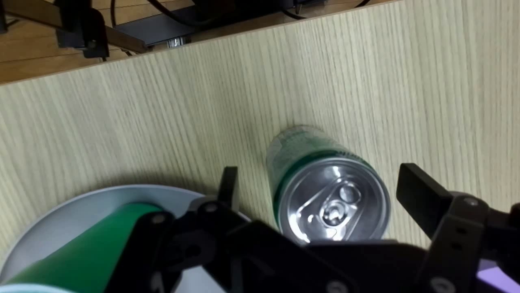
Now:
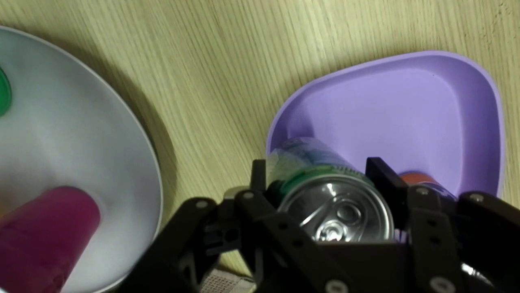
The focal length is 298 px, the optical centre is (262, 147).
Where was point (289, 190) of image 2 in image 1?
moved
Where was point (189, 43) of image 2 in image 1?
hidden
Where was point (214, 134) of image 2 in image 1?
out of view
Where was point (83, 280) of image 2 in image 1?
out of view
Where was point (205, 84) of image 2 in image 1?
hidden
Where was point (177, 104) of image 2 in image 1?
hidden
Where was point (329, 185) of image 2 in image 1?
moved
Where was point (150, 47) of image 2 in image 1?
hidden
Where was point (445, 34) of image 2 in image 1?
out of view
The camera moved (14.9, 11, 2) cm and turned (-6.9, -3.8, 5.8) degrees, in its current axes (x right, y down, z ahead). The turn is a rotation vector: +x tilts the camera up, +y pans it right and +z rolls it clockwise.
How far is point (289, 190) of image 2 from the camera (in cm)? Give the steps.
In image 1: it moved, so can't triangulate
Depth by eye ≈ 13.3 cm
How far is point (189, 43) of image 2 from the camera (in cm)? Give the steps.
In image 1: hidden, so can't triangulate
Depth by eye ≈ 23.9 cm
